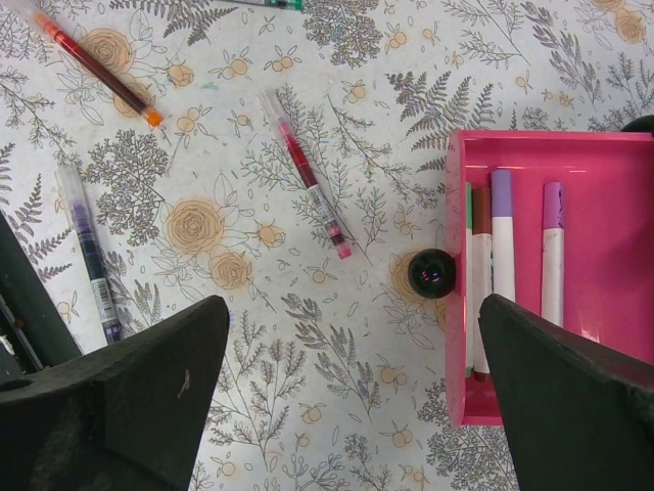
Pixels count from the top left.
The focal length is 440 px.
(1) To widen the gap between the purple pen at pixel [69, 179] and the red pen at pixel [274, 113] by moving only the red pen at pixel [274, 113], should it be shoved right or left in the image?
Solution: right
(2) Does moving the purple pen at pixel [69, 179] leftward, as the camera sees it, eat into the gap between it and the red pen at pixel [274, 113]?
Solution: no
